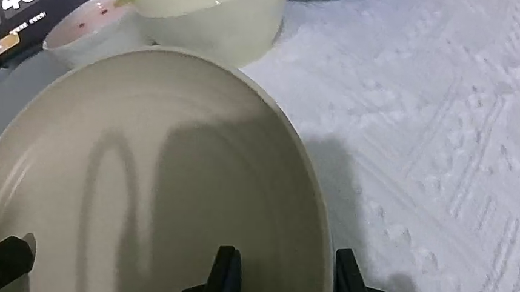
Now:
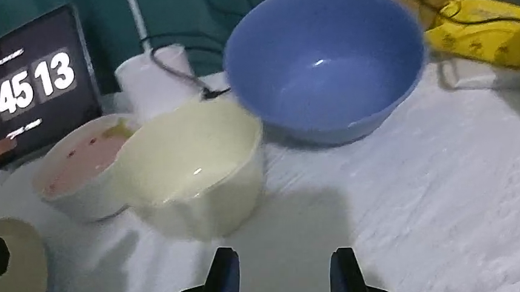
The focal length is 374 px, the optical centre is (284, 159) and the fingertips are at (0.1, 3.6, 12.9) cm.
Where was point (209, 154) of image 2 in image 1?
out of view
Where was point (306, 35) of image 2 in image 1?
out of view
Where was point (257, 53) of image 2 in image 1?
out of view
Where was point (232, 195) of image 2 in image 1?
[255, 12]
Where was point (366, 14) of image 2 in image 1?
out of view
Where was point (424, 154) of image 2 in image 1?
out of view
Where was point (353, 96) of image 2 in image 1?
out of view
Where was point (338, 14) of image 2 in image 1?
out of view
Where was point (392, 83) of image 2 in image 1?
out of view
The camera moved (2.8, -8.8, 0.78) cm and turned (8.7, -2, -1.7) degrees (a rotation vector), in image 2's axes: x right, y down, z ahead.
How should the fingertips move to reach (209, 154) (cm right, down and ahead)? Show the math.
In image 1: out of view, so can't triangulate
Depth ≈ 32.1 cm
Right of the camera = (x - centre x) × depth / focal length = (209 - 284) × 32.1 / 374 = -6.4 cm
Down from the camera = (y - centre y) × depth / focal length = (154 - 159) × 32.1 / 374 = -0.4 cm
From the fingertips = (right, down, depth) - fingertips = (-6.4, -0.4, 32.1) - (0.1, 3.6, 12.9) = (-6.5, -4.0, 19.2) cm
Between the fingers? no
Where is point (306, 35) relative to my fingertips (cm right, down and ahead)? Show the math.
In image 1: out of view, so can't triangulate
Depth ≈ 33.9 cm
Right of the camera ≈ 2.1 cm
Down from the camera ≈ -11.7 cm
From the fingertips = (right, down, depth) - fingertips = (2.1, -11.7, 33.9) - (0.1, 3.6, 12.9) = (2.0, -15.3, 21.0) cm
Between the fingers? no
